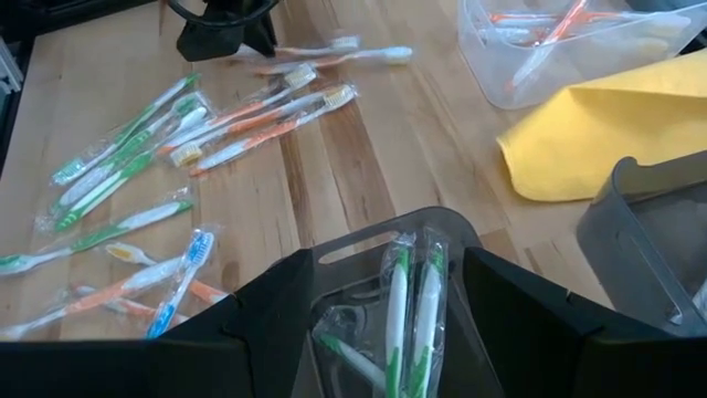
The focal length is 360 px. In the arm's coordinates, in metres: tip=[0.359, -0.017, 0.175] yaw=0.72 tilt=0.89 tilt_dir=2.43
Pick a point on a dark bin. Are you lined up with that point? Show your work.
Dark bin: pixel (386, 321)
Where the gripper would land, going straight down: (413, 329)
Gap right in the picture ≈ -0.017 m
Gap up in the picture ≈ 0.007 m
Picture right, in the arm's axes = (cos(yaw), sin(yaw)) = (cos(0.72), sin(0.72)) = (0.752, 0.659)
Picture up, in the arm's axes = (-sin(yaw), cos(yaw)) = (-0.659, 0.752)
Move = gap right × picture right + gap up × picture up = -0.017 × (0.752, 0.659) + 0.007 × (-0.659, 0.752) = (-0.017, -0.006) m
New position = tip + move = (0.359, -0.017) + (-0.017, -0.006) = (0.342, -0.023) m
Distance to move = √((-0.017)² + (-0.006)²) = 0.018 m
Lined up (within 0.02 m)? 0.018 < 0.02, so yes
